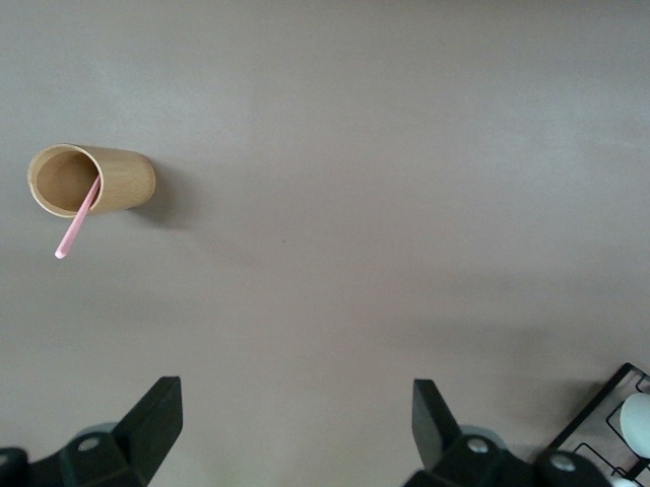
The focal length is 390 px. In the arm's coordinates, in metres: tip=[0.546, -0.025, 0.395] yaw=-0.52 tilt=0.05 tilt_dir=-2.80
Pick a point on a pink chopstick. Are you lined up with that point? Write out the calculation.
Pink chopstick: pixel (68, 238)
Going straight down, the gripper lands at: (325, 244)
Offset right in the picture ≈ -0.242 m
Offset up in the picture ≈ 0.037 m
Picture right, in the arm's axes = (cos(yaw), sin(yaw)) = (cos(-0.52), sin(-0.52)) = (0.868, -0.497)
Picture up, in the arm's axes = (-sin(yaw), cos(yaw)) = (0.497, 0.868)
Move = offset right · picture right + offset up · picture up = -0.242 · (0.868, -0.497) + 0.037 · (0.497, 0.868) = (-0.192, 0.152) m
New position = tip + move = (0.546, -0.025) + (-0.192, 0.152) = (0.354, 0.127) m
Distance to move = √((-0.192)² + 0.152²) = 0.245 m
Lined up (within 0.02 m)? 0.245 ≥ 0.02, so no
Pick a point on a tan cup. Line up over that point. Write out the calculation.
Tan cup: pixel (62, 175)
Going straight down, the gripper lands at: (325, 244)
Offset right in the picture ≈ -0.309 m
Offset up in the picture ≈ 0.101 m
Picture right, in the arm's axes = (cos(yaw), sin(yaw)) = (cos(-0.52), sin(-0.52)) = (0.868, -0.497)
Picture up, in the arm's axes = (-sin(yaw), cos(yaw)) = (0.497, 0.868)
Move = offset right · picture right + offset up · picture up = -0.309 · (0.868, -0.497) + 0.101 · (0.497, 0.868) = (-0.218, 0.241) m
New position = tip + move = (0.546, -0.025) + (-0.218, 0.241) = (0.328, 0.216) m
Distance to move = √((-0.218)² + 0.241²) = 0.325 m
Lined up to begin with (within 0.02 m)? 0.325 ≥ 0.02, so no
